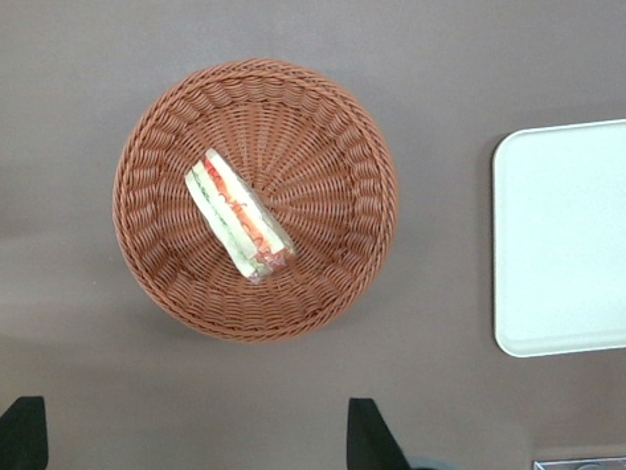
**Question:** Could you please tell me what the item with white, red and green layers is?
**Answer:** A sandwich

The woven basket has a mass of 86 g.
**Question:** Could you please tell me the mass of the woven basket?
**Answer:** The woven basket has a mass of 86 g.

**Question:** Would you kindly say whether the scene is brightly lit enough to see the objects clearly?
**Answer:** Yes, clearly lit

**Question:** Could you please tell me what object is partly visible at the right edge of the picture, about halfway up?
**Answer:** It is a white tray with rounded corners.

**Question:** Along the gripper's pointing direction, how far is the fingertip plane from the sandwich @ (240,219)? (in cm) Just the number.
**Answer:** 33.3

**Question:** Distance and direction, both horizontal and vertical, from the gripper's aim to the round reddish-brown basket @ (343,130)? (in cm)
**Answer:** right by 12.2; up by 10.4

